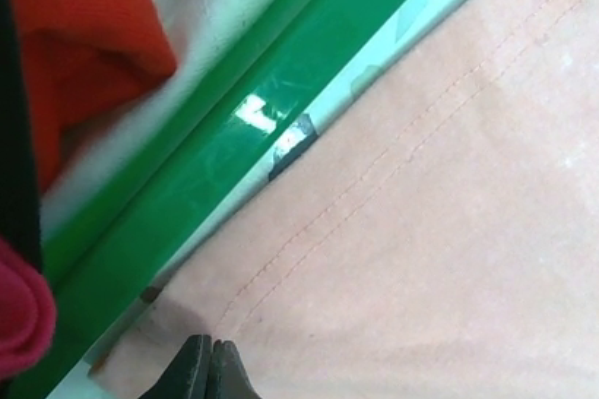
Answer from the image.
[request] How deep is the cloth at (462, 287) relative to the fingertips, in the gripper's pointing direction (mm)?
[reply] 34 mm
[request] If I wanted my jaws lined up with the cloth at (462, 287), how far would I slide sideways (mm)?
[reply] right: 80 mm
